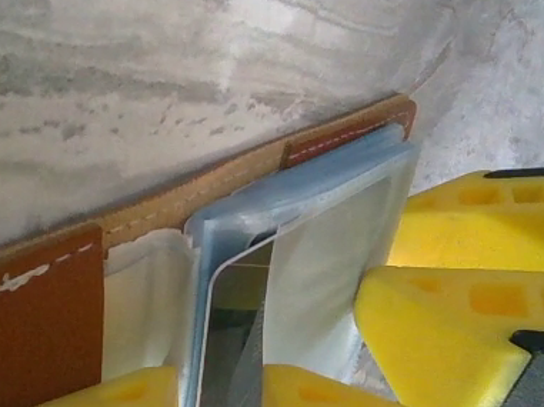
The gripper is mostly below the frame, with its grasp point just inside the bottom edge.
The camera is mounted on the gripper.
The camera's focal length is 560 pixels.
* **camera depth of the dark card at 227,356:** 9.9 centimetres
